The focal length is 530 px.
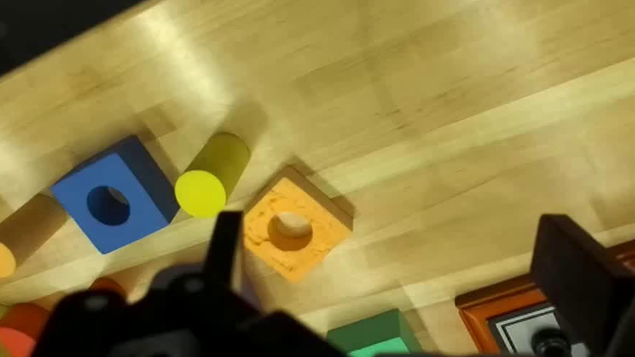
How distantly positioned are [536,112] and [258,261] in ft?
0.863

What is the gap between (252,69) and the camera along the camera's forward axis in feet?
1.330

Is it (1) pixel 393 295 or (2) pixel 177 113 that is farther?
(1) pixel 393 295

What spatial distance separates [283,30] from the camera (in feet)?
1.280

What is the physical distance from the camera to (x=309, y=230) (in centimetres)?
46.1

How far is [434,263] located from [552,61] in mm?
189

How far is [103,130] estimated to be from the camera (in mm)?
442

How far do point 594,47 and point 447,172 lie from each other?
0.437 ft

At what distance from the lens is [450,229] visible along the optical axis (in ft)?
1.476

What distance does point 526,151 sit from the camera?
16.26 inches

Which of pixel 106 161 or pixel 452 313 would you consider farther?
pixel 452 313

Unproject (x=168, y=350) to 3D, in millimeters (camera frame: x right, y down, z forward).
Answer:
(-31, 36, 110)

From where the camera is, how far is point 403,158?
1.393 feet

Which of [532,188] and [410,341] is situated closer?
[532,188]

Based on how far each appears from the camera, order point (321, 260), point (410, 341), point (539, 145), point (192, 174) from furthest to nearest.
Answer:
point (410, 341), point (321, 260), point (539, 145), point (192, 174)

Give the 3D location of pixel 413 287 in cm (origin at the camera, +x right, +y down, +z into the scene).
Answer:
(8.5, 9.7, 47.9)

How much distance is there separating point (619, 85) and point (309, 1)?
22.7 centimetres

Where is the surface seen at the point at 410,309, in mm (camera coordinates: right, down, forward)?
(84, 120, 490)

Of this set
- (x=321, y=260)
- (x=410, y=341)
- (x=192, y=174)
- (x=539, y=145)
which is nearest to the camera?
(x=192, y=174)

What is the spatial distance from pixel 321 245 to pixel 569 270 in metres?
0.307

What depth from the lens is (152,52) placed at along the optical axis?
0.408m

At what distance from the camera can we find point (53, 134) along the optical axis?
0.449 m

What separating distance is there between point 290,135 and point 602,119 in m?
0.231
